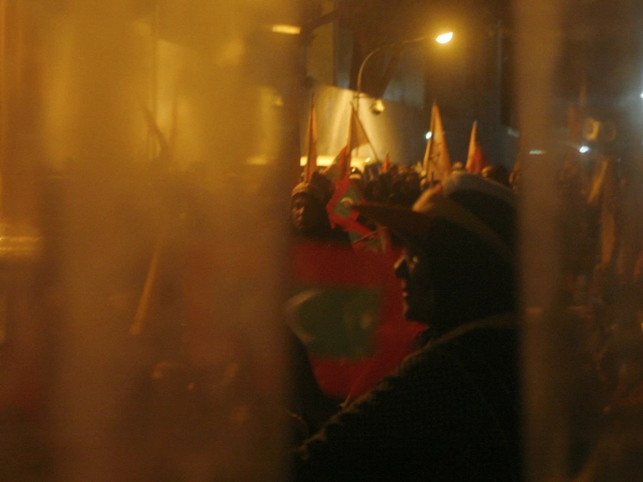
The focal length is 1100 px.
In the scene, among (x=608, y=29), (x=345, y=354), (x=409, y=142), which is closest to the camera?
(x=608, y=29)

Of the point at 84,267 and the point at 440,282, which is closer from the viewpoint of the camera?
the point at 84,267

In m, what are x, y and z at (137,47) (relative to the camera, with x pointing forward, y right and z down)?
(1.84, -0.30, -0.31)

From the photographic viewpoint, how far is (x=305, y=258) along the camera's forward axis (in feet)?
11.9

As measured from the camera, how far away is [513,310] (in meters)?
2.35

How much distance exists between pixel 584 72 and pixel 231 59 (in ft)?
1.91

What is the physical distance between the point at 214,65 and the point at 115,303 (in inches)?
16.6

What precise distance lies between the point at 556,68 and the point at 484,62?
69.3ft

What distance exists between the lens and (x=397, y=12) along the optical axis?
346 inches

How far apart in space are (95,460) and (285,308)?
408 mm

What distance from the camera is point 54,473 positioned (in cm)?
191

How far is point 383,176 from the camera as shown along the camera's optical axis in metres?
6.99

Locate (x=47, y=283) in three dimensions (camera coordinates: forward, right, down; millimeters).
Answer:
(2162, -524, 83)

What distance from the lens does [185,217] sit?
1869 mm

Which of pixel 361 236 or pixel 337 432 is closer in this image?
pixel 337 432

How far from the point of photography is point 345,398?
11.0 feet

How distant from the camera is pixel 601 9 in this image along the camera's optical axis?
178 centimetres

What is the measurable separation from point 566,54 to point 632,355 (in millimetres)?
521

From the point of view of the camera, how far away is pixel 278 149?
189cm

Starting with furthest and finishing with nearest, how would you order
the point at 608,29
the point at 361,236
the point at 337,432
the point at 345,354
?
the point at 361,236, the point at 345,354, the point at 337,432, the point at 608,29

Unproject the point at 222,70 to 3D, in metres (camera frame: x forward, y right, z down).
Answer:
(1.83, -0.16, -0.28)

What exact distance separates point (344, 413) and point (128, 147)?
0.75m
